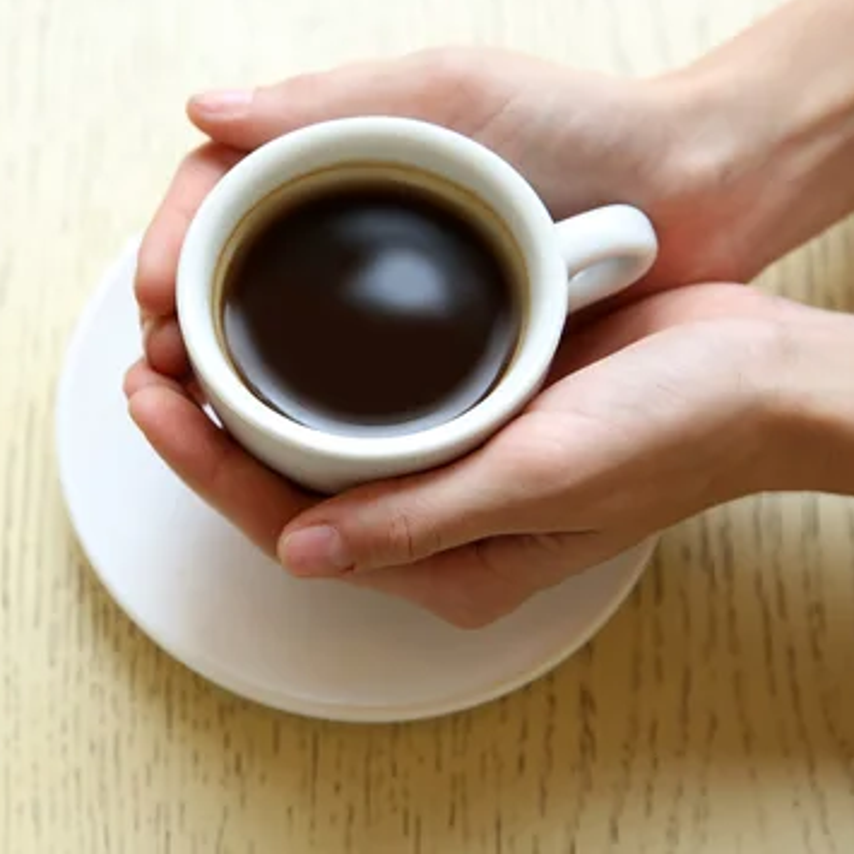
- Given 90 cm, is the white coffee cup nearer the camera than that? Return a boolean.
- True
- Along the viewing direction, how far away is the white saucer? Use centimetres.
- 56.0 cm.
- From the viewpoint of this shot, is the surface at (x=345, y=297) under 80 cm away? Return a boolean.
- True
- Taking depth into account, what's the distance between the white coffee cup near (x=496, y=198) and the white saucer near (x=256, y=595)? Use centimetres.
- 11.5 cm.
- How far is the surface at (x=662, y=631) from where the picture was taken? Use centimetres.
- 56.6 cm.
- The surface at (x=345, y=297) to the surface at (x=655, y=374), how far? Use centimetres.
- 7.7 cm.
